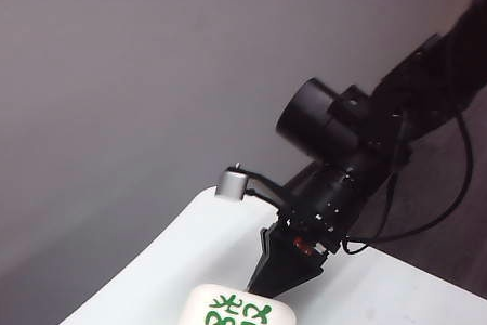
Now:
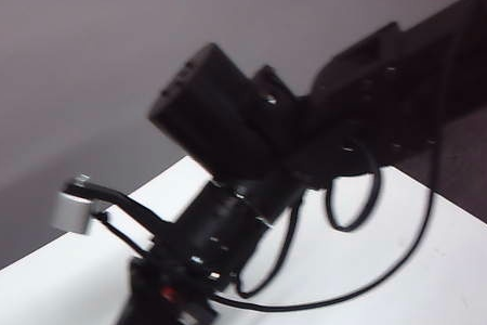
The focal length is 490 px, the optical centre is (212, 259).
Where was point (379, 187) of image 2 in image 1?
moved
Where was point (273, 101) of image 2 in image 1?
moved
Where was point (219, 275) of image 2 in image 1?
moved
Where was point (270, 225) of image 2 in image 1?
moved
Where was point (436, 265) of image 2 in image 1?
out of view
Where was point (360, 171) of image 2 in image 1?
moved
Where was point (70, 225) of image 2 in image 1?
moved
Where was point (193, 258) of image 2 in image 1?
moved
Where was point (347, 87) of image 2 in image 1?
moved
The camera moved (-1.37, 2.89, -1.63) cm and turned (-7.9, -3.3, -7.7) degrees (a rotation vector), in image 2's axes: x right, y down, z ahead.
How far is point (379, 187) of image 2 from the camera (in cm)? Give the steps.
Same point in image 1: it moved, so can't triangulate
Estimated depth ≈ 30.5 cm
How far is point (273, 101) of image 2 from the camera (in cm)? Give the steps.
Same point in image 1: it moved, so can't triangulate
Estimated depth ≈ 30.5 cm
